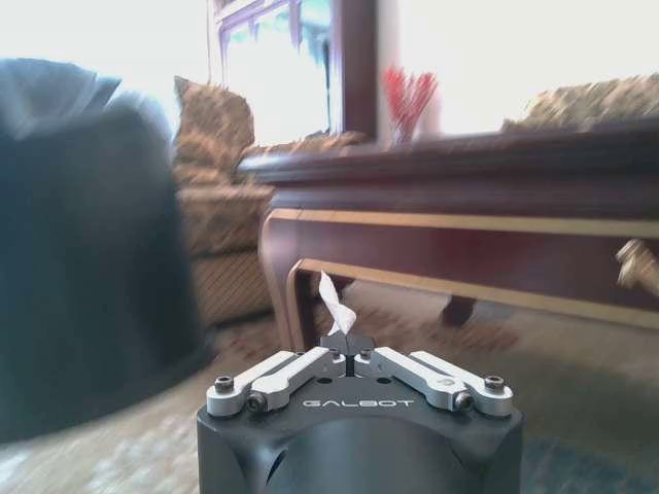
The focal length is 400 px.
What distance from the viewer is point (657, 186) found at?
358mm
